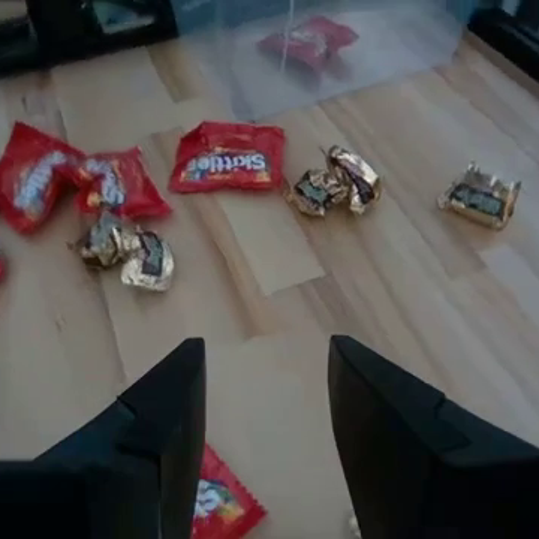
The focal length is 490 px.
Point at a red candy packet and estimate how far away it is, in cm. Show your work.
Pixel: (229, 151)
Edge pixels: (177, 157), (282, 157)
Size in pixels = 282 - 177 = 105 px
Physical size ≈ 7.8 cm
Distance from the camera = focal length × physical size / size in pixels = 490 × 7.8 / 105 = 36.4 cm
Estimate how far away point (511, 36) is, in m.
0.42
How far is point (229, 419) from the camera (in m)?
0.26
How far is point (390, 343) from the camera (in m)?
0.28
